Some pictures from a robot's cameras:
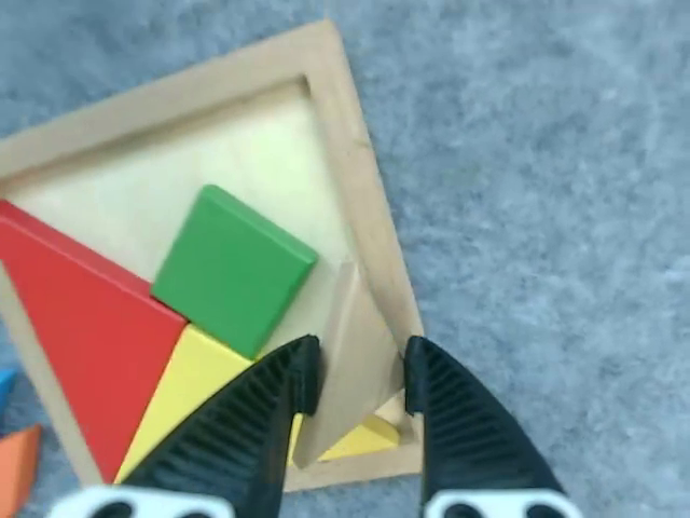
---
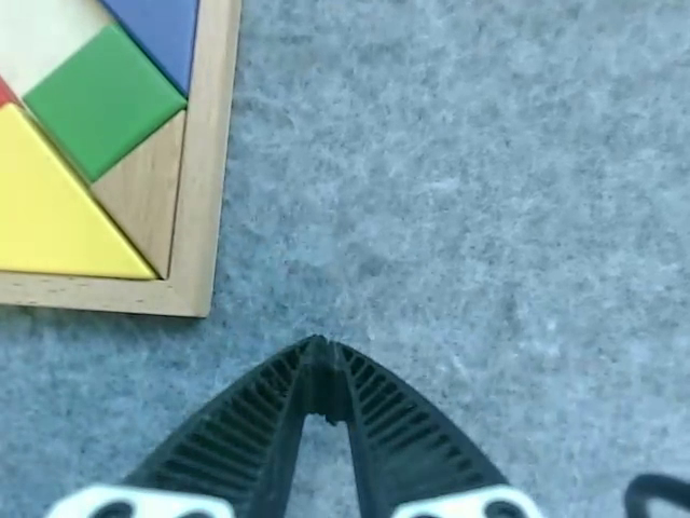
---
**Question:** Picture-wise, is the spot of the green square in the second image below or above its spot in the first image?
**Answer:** Above.

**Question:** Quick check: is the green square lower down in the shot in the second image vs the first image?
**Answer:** No.

